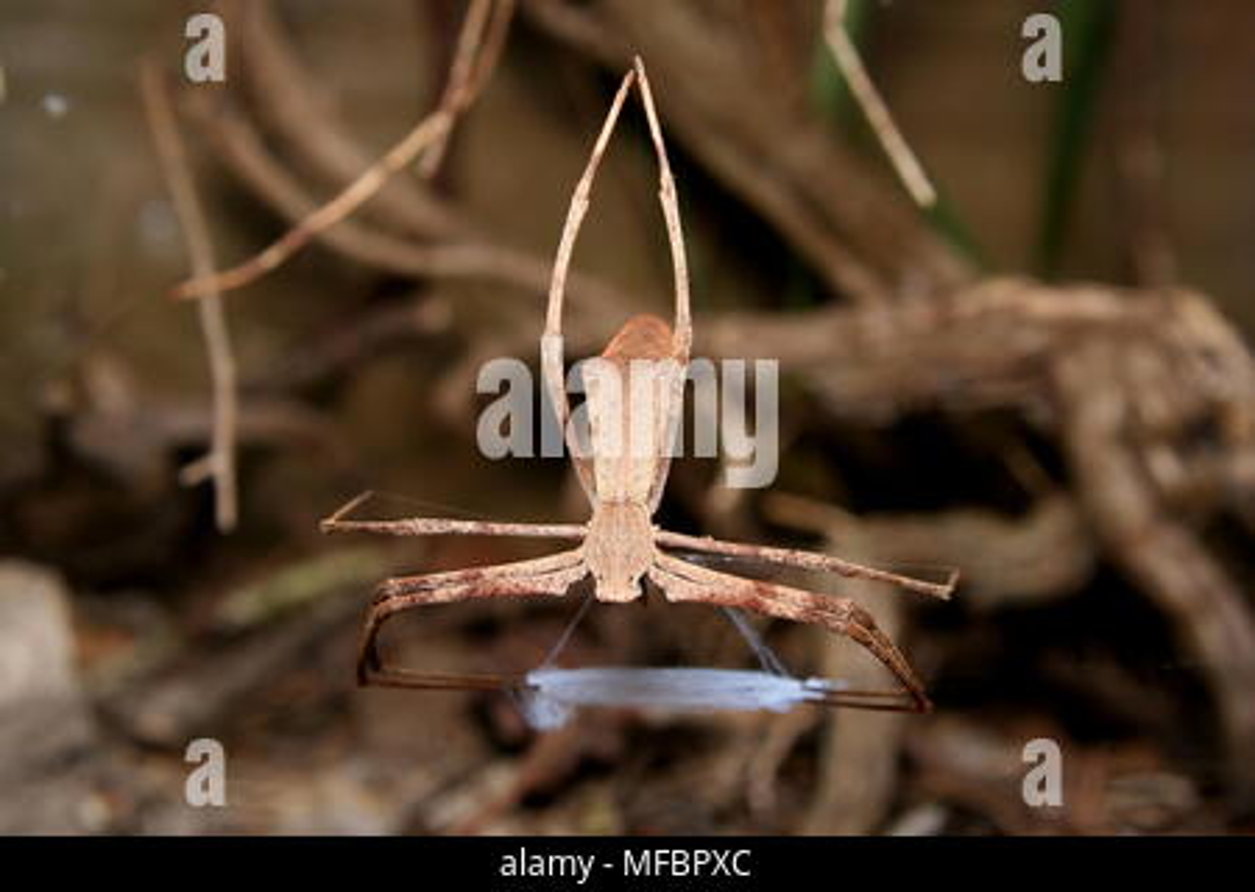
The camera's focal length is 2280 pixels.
Of the brown spider near (628, 494) and point (191, 34), which sits deeper in the scene?
(1) the brown spider near (628, 494) (2) point (191, 34)
(2) point (191, 34)
Depth to point (1077, 447), please.
(1) 29.6 centimetres (2) 45.7 centimetres (3) 19.3 centimetres (4) 70.3 centimetres
(1) 29.6 centimetres
How far off is point (617, 165) from whoever took this picture?
(1) 35.7 centimetres (2) 24.0 centimetres
(2) 24.0 centimetres
Could you tell me how far apart the brown spider near (628, 494) and point (617, 165) really are?
(1) 5.3 centimetres (2) 3.5 centimetres
(1) 5.3 centimetres
distance camera point (1061, 132)
(1) 13.3 centimetres (2) 28.5 centimetres
(2) 28.5 centimetres
I need the actual distance from point (1077, 447) to point (1061, 132), not the on-screen one.
(1) 4.1 centimetres (2) 6.9 centimetres (3) 2.5 centimetres (4) 11.5 centimetres
(1) 4.1 centimetres
